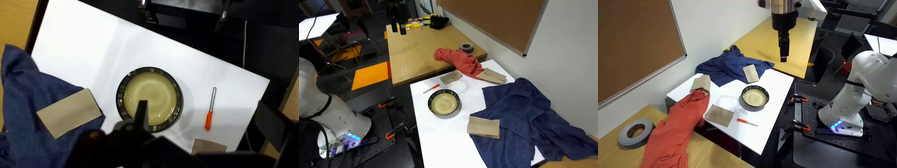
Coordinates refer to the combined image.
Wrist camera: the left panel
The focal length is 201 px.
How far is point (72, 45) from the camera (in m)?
0.663
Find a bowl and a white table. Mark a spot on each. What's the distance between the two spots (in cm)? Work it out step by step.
Bowl: at (151, 91), depth ≈ 63.8 cm
White table: at (77, 48), depth ≈ 66.1 cm
Offset in the image plane ≈ 28.1 cm
Depth offset = 66.1 − 63.8 = 2.3 cm
Total distance = √(offset in the image plane² + depth offset²) = √(28.1² + 2.3²) = 28.2 cm
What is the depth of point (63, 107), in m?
0.628
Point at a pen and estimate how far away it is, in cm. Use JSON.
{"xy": [211, 109], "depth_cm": 63.5}
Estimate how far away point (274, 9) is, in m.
0.506
